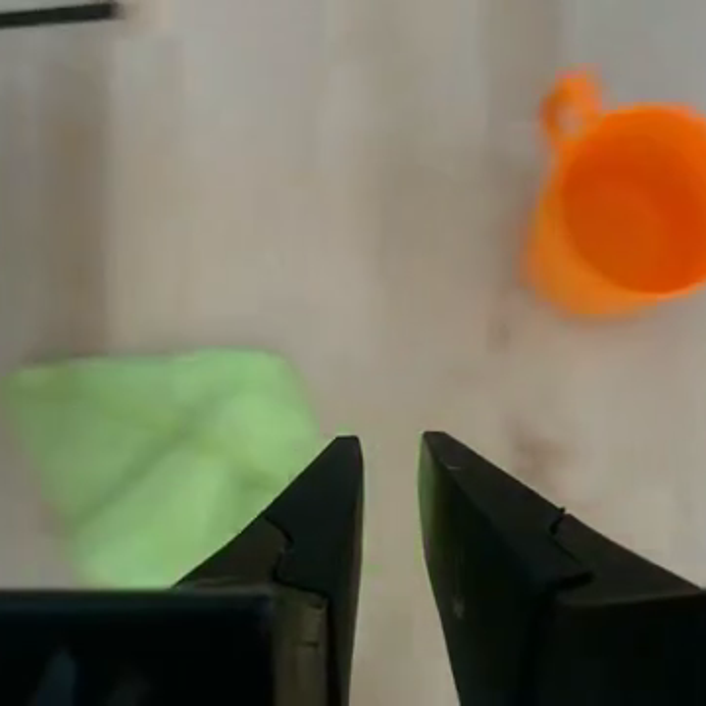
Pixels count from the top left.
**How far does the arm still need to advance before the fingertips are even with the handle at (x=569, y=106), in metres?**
Roughly 0.237 m ahead of the tips.

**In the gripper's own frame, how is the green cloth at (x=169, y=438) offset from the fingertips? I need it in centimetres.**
The gripper should go 10.4 cm to the left, 11.7 cm down and 24.1 cm forward.

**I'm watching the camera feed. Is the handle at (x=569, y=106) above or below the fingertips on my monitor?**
The handle at (x=569, y=106) appears above the fingertips in the shot.

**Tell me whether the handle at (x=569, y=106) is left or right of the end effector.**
Right!

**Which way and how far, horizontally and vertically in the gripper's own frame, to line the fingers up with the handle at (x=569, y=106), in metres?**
Aligning the claw with the handle at (x=569, y=106) in the tool frame takes 0.109 m to the right and 0.066 m up.

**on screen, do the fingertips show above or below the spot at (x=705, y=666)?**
The fingertips appear above the spot at (x=705, y=666) in the image.

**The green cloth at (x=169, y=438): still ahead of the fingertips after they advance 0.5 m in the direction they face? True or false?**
False

